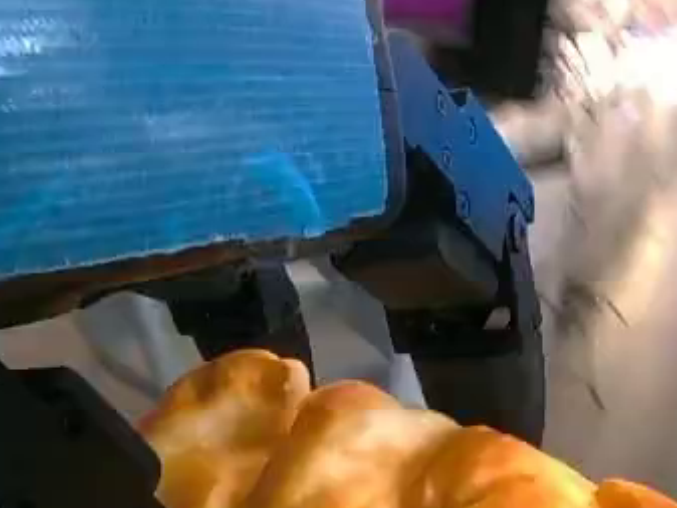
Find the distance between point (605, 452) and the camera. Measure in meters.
1.621m
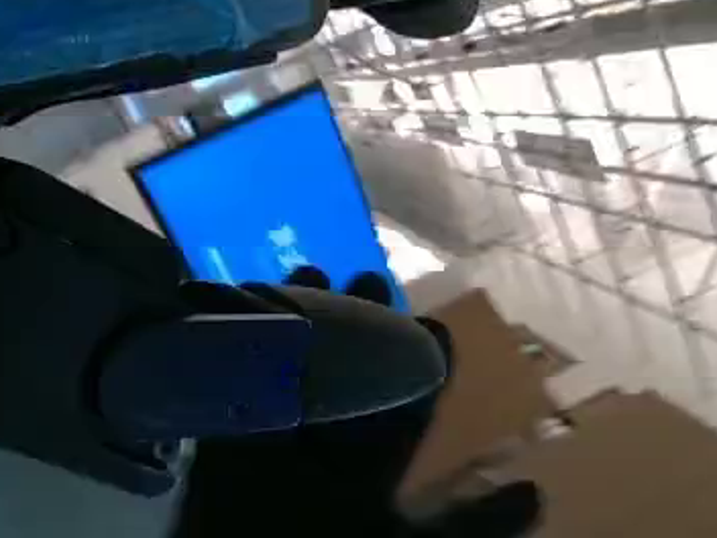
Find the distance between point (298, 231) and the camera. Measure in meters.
1.497m
